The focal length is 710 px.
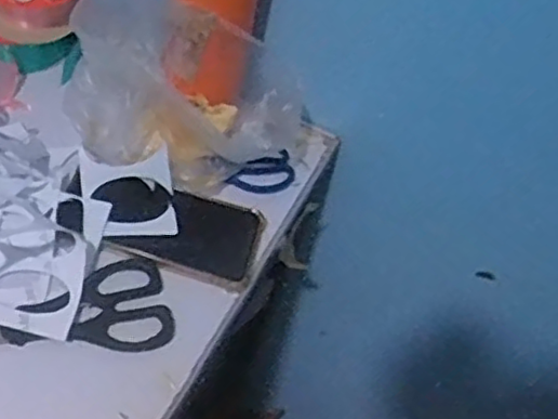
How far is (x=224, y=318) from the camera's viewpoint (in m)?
0.558

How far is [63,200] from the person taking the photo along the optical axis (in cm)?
57.3

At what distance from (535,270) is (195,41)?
381 mm

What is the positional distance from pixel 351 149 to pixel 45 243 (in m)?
0.316

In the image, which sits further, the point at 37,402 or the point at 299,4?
the point at 299,4

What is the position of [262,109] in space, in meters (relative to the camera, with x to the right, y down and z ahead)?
(-0.017, -0.089, 0.638)

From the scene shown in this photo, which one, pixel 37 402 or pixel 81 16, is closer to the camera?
pixel 37 402

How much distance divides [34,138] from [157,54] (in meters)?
0.136

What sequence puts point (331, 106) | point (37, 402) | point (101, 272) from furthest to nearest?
1. point (331, 106)
2. point (101, 272)
3. point (37, 402)

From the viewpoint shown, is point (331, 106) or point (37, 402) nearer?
point (37, 402)

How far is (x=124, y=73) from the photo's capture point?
23.32 inches

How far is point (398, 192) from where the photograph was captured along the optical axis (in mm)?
725

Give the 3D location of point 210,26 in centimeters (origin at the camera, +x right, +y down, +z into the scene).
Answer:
(-5.8, -15.2, 58.6)

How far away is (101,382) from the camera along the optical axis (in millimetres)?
498

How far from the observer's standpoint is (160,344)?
1.731 feet

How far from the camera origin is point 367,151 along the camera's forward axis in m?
0.704

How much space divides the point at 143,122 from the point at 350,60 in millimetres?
184

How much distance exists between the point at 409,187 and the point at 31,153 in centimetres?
35.8

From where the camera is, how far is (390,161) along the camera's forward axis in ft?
2.291

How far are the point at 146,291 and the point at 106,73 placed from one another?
18.9cm

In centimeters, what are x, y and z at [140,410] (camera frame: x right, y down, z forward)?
(-9.9, 14.1, 49.6)

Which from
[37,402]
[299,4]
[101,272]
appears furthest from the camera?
[299,4]

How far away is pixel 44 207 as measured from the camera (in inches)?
22.34
